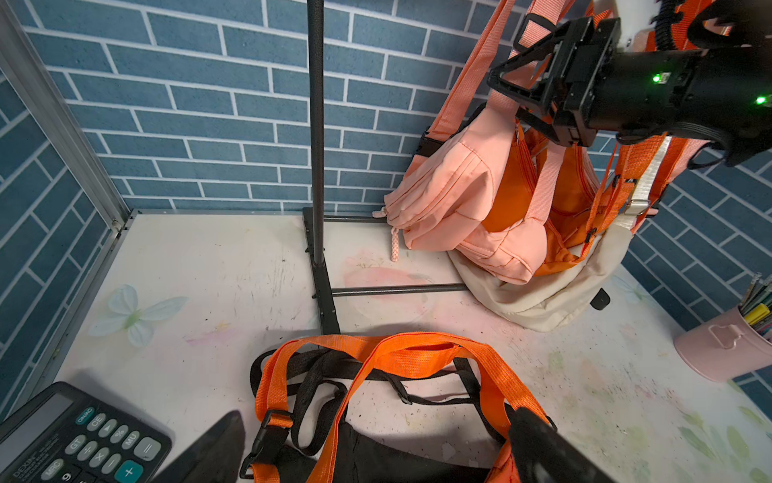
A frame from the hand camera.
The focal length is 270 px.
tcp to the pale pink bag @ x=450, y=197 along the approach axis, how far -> 29.7 cm
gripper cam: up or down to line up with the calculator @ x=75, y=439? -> Down
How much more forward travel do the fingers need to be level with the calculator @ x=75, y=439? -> 11.1 cm
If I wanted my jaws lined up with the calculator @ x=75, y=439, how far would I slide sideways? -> Left: 31.9 cm
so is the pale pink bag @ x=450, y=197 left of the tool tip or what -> No
